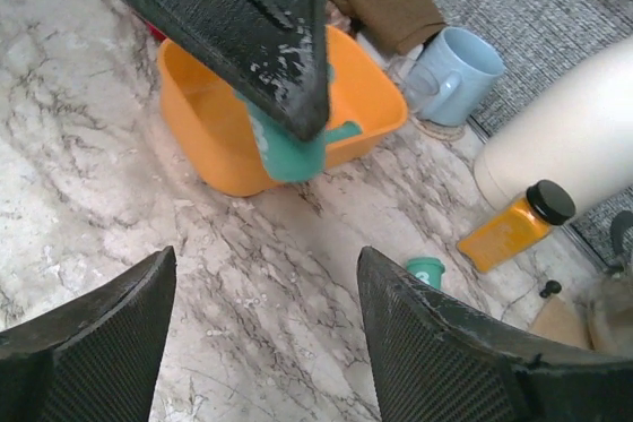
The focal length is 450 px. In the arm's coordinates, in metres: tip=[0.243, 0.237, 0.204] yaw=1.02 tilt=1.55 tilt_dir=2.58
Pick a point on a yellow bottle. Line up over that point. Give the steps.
Yellow bottle: pixel (546, 206)
Where the gripper would land: (166, 408)
Offset right in the image: about 0.288 m
Offset up in the image: about 0.163 m
Image right, in the arm's axes = (cos(yaw), sin(yaw)) = (cos(1.02), sin(1.02)) = (0.523, 0.852)
Image up, in the arm's axes = (-sin(yaw), cos(yaw)) = (-0.852, 0.523)
Move = offset right * image right + offset up * image up = 0.288 * (0.523, 0.852) + 0.163 * (-0.852, 0.523) = (0.012, 0.331) m
Goal = tip + move = (0.243, 0.237) + (0.012, 0.331) = (0.255, 0.568) m
Distance to move = sqrt(0.012^2 + 0.331^2) = 0.331 m
Lined up before the move (within 0.02 m)? 0.331 >= 0.02, so no
